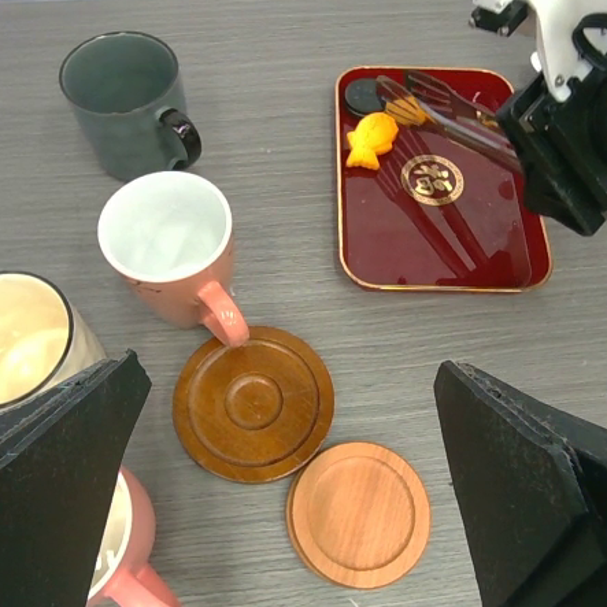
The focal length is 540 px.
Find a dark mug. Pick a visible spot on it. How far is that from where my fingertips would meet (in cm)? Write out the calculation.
Where the fingertips would meet: at (287, 374), depth ≈ 14.9 cm
Dark mug: at (121, 78), depth ≈ 44.6 cm
Ahead = object depth - fingertip depth = 44.6 - 14.9 = 29.7 cm
Right of the fingertips ≈ -14.6 cm
Down from the fingertips ≈ -21.0 cm
Total distance = √(ahead² + right² + down²) = √(29.7² + (-14.6)² + (-21.0)²) = 39.2 cm
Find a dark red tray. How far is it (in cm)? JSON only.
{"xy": [480, 243], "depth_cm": 44.5}
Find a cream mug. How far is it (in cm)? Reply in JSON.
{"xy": [4, 339], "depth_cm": 35.7}
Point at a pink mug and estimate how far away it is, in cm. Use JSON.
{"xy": [166, 224], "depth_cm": 37.3}
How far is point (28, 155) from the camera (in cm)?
47.9
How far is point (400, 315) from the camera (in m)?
0.417
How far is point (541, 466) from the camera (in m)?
0.089
